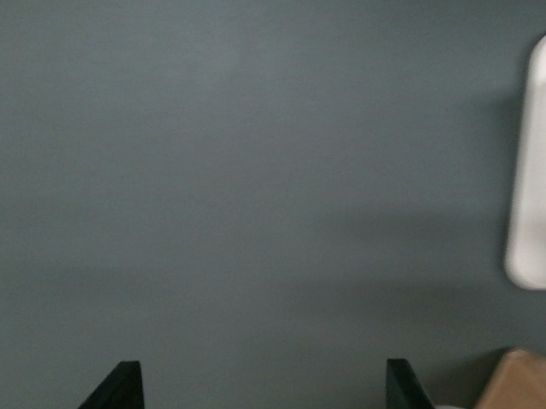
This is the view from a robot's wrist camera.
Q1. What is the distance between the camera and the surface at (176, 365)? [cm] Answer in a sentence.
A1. The range from the camera to the surface at (176, 365) is 51.2cm.

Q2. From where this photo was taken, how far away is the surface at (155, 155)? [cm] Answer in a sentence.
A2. The distance from the camera to the surface at (155, 155) is 46.4cm.

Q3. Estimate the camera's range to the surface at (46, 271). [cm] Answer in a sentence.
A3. Along the camera's viewing axis, the surface at (46, 271) is 50.7cm out.

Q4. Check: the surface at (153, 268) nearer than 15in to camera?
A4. no

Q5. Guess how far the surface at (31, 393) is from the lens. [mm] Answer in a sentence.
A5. Seen from the camera, the surface at (31, 393) lies at a depth of 544mm.

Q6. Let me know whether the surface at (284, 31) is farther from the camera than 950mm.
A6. no

